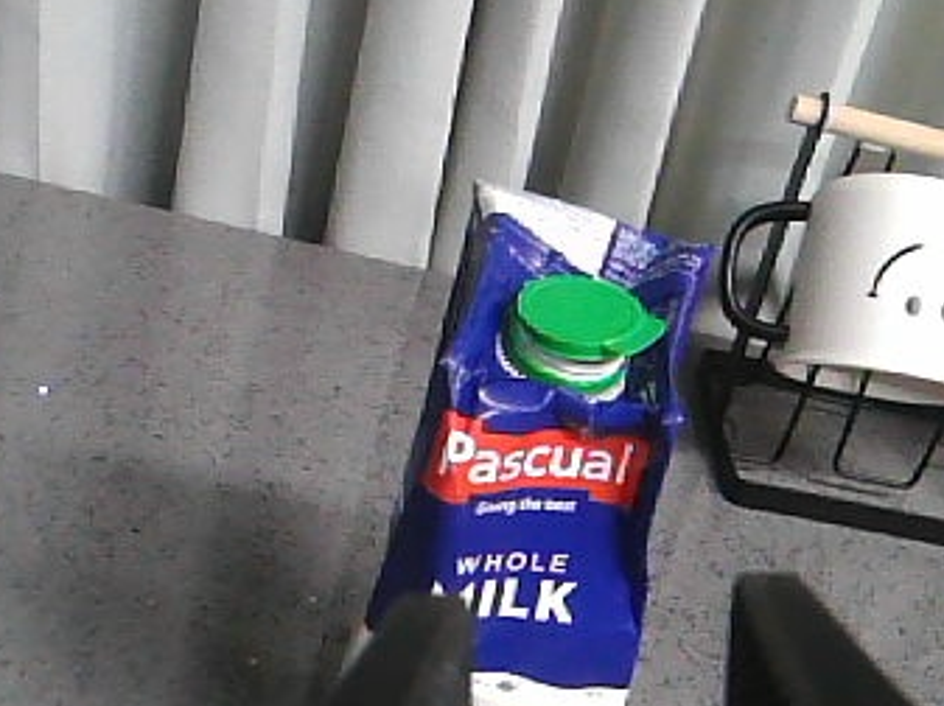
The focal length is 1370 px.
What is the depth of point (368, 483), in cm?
57.4
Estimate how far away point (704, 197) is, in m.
0.792
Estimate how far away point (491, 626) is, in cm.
32.6
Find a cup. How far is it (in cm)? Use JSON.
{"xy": [897, 267], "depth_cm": 57.7}
